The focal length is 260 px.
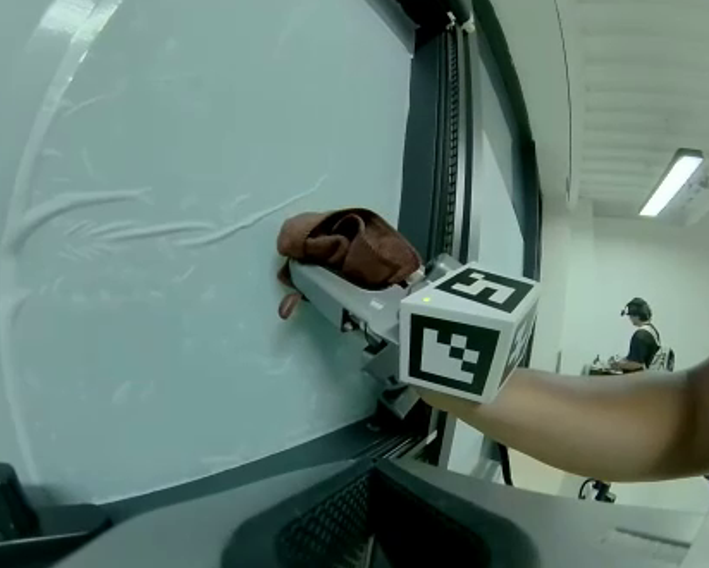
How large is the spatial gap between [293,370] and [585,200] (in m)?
3.674

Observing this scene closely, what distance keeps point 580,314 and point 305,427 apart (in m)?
3.093

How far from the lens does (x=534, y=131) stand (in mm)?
1674

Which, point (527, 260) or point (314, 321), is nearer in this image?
point (314, 321)

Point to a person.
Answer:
(635,339)

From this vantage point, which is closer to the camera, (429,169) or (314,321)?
(314,321)

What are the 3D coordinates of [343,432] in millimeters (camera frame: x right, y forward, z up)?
(-17, 292, -187)

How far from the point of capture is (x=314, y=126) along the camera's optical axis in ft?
0.888

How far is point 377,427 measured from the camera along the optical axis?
0.312m

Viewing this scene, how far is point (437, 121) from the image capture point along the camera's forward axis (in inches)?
14.80

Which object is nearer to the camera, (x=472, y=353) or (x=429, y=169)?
(x=472, y=353)

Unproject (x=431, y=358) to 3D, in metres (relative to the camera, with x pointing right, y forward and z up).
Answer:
(0.047, 0.150, -0.045)

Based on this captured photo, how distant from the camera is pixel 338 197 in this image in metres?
0.300

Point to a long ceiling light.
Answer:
(675, 181)

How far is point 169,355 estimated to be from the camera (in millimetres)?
167

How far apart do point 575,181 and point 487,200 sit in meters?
2.378

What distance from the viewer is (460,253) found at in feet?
1.185

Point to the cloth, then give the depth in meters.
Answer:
(348, 250), 0.206 meters

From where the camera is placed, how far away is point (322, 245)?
20.6 cm

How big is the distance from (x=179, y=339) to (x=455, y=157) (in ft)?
1.321
